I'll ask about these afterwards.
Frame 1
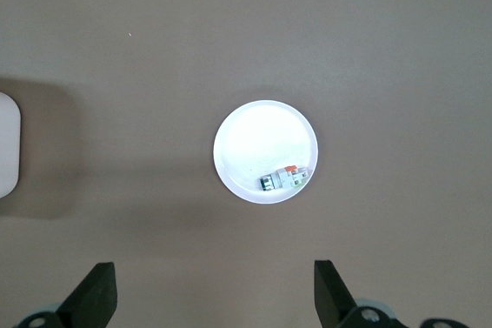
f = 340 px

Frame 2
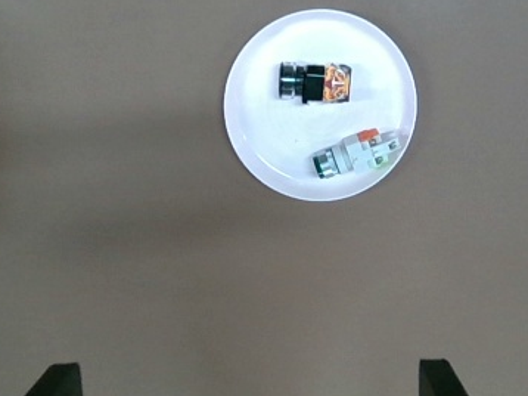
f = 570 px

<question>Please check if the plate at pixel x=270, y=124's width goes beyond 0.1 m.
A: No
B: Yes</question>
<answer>B</answer>
